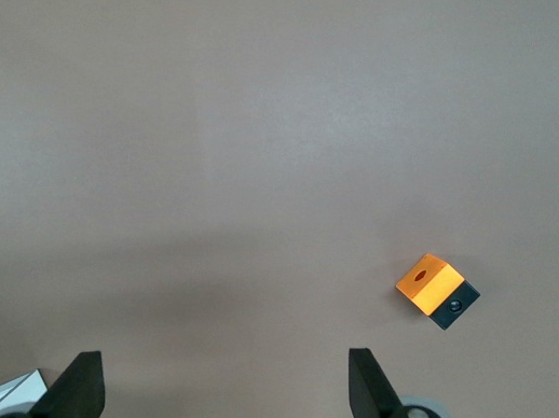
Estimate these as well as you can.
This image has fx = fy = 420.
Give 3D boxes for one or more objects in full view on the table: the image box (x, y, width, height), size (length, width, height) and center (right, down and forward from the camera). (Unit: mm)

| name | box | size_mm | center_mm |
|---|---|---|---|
| orange and black block | [396, 253, 83, 77] | [75, 71, 77] | [221, 113, 614] |

